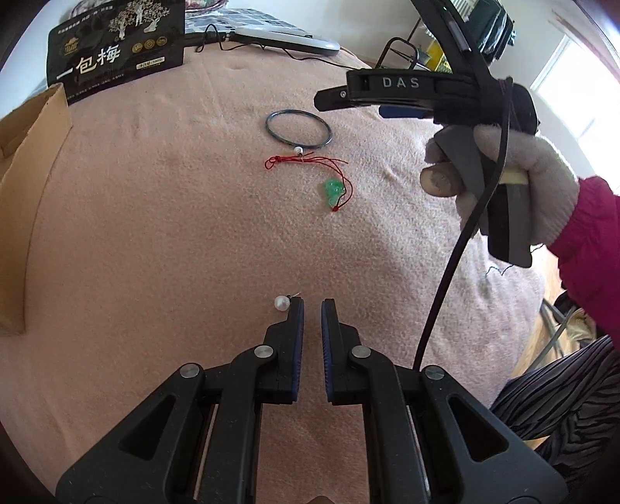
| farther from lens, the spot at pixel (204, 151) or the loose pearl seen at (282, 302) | The spot at pixel (204, 151). |
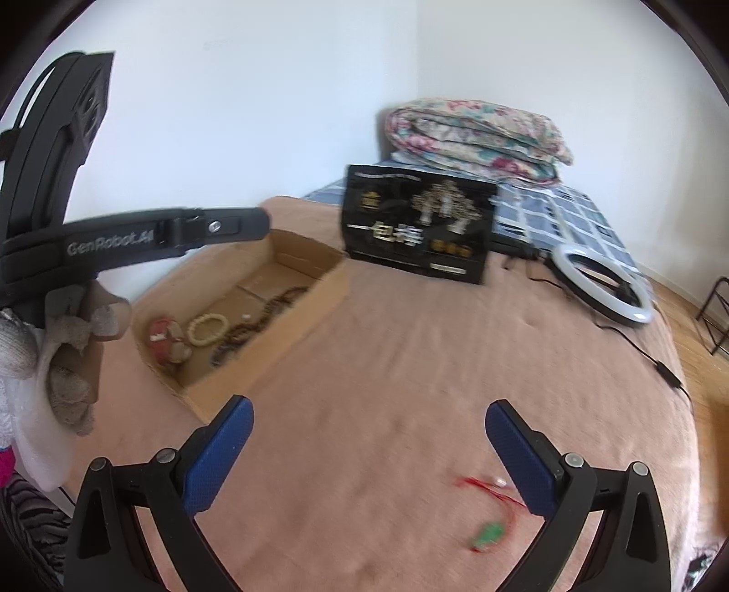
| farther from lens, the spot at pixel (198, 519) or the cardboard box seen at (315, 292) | The cardboard box seen at (315, 292). |
